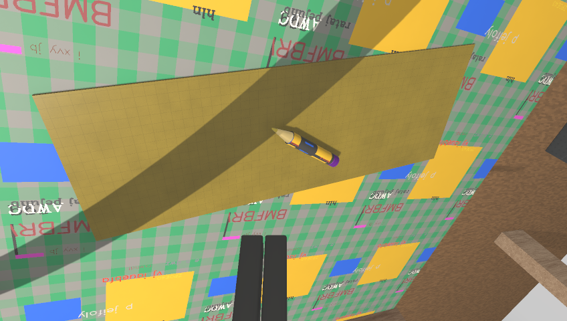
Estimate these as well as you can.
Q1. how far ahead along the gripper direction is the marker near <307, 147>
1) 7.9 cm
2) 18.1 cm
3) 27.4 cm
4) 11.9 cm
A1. 3

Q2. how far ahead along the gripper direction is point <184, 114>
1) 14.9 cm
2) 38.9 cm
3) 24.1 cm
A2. 3

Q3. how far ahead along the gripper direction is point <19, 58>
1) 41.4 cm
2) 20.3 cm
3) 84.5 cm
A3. 2

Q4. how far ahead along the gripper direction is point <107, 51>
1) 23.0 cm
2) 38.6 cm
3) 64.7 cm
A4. 1

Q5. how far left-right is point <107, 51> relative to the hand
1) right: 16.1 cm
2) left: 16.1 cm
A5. 2

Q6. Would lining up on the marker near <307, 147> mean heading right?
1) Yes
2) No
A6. 1

